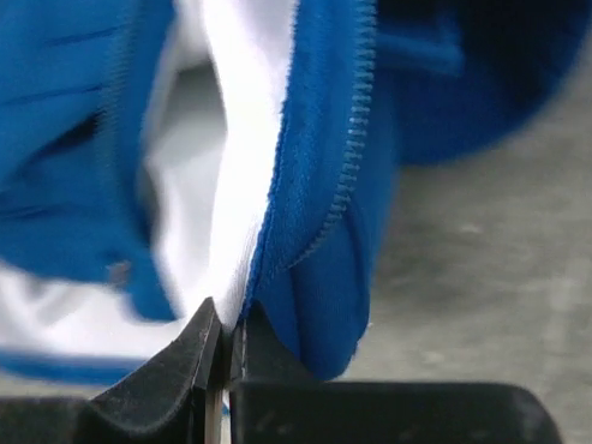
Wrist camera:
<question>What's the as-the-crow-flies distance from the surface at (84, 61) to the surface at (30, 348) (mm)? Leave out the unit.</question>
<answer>259</answer>
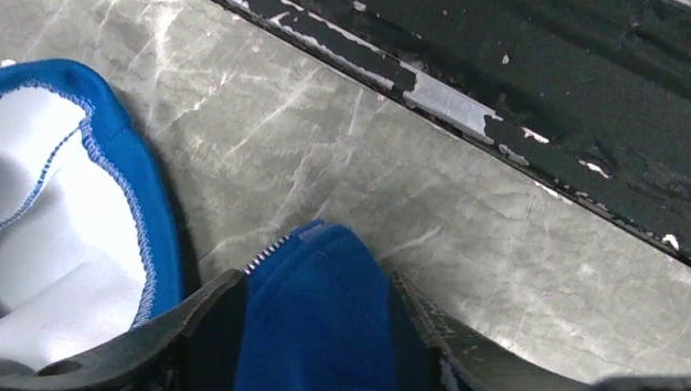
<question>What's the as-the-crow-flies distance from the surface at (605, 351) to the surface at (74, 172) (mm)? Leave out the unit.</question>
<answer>223</answer>
